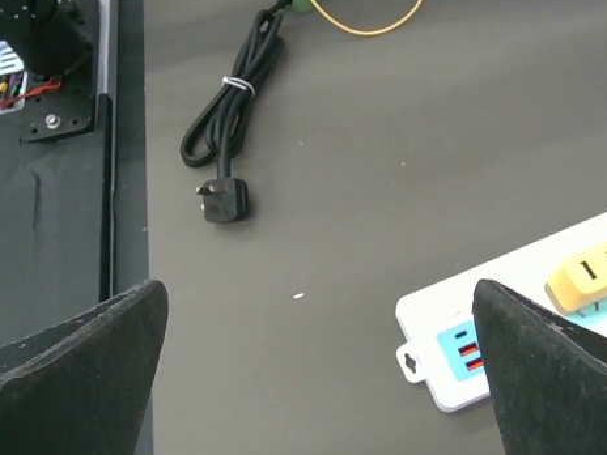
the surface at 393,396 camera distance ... 0.351 m
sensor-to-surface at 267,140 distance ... 0.467 m
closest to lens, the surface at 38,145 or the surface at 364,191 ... The surface at 364,191
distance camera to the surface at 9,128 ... 0.514 m
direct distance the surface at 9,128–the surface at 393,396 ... 0.441 m
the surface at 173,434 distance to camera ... 0.364 m
